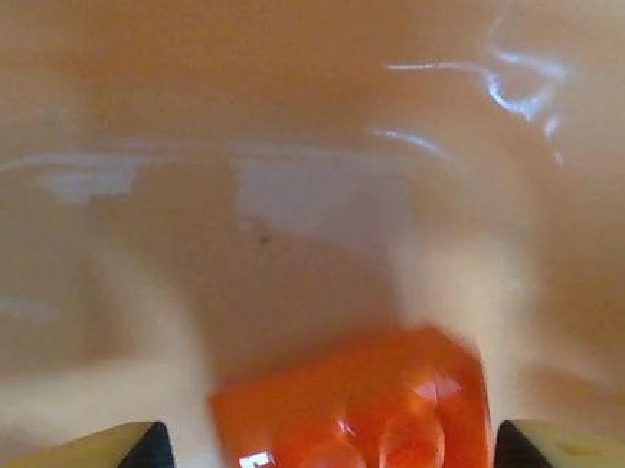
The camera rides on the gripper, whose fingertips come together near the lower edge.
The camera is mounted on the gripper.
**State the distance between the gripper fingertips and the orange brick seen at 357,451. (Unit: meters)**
0.006 m.

